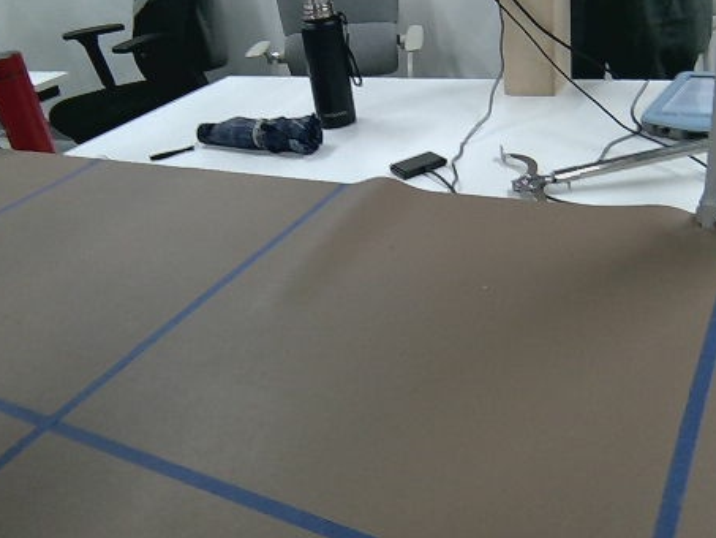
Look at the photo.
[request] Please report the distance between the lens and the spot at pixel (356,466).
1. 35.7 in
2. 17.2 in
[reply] 2
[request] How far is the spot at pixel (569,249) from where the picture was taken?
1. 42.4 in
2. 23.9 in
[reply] 2
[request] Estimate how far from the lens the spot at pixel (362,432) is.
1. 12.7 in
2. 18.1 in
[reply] 2
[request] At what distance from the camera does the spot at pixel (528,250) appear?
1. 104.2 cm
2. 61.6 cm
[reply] 2
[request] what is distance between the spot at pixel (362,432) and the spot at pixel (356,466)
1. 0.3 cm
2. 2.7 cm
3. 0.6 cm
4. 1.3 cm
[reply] 2
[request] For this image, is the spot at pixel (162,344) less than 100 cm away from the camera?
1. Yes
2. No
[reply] 1
